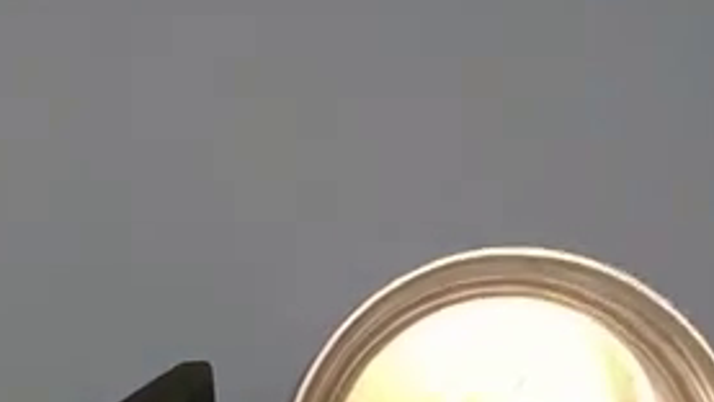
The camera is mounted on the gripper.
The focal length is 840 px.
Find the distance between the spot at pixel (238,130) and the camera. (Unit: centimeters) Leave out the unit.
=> 23.4
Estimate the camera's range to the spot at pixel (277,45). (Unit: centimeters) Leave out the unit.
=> 24.3
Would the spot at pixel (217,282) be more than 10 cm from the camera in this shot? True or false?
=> True
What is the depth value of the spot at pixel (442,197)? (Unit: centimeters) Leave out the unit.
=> 23.2
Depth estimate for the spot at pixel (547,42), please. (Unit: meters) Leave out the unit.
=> 0.250
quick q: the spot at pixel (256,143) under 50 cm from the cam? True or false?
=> True
